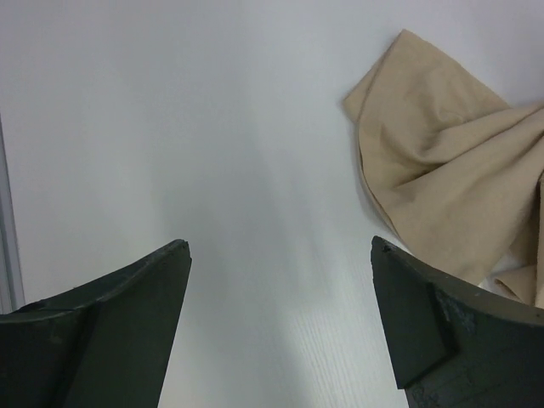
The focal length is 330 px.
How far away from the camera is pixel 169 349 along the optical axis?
12.5 centimetres

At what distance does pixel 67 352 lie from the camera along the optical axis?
0.065 meters

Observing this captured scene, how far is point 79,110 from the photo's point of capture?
0.356 meters

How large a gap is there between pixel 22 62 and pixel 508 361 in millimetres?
487

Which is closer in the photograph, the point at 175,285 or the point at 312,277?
the point at 175,285

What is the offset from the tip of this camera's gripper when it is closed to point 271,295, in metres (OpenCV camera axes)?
(-0.006, 0.068, 0.169)

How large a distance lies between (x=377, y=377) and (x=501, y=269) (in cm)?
15.8

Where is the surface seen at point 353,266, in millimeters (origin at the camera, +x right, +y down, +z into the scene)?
(74, 60, 321)

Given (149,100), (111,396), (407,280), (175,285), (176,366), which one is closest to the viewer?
(111,396)

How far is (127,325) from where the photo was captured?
0.090 meters

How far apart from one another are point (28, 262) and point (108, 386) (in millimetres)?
323

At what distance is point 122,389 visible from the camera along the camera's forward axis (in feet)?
0.289

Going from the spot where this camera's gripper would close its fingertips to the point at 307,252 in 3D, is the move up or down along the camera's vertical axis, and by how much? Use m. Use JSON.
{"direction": "down", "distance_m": 0.028}

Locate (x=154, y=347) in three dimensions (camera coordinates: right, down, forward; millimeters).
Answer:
(-40, 47, 108)

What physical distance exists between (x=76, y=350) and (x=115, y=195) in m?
0.300

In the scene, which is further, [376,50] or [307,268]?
[376,50]

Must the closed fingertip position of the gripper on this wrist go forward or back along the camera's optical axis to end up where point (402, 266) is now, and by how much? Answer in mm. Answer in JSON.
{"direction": "back", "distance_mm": 39}

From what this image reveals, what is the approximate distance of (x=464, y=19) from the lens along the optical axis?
0.366 metres

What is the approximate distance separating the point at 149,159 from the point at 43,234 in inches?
5.10

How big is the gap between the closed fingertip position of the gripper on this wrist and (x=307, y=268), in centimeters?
18.0

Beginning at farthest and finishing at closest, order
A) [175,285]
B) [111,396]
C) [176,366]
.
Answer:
[176,366] → [175,285] → [111,396]

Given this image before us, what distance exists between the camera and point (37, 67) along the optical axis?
0.366m

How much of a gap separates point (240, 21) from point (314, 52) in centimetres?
9.1

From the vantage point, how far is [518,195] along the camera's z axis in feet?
1.064

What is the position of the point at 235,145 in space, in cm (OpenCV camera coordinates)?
(-4.2, -6.1, 34.5)

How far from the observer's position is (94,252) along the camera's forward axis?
0.329 meters

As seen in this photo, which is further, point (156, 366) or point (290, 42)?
point (290, 42)
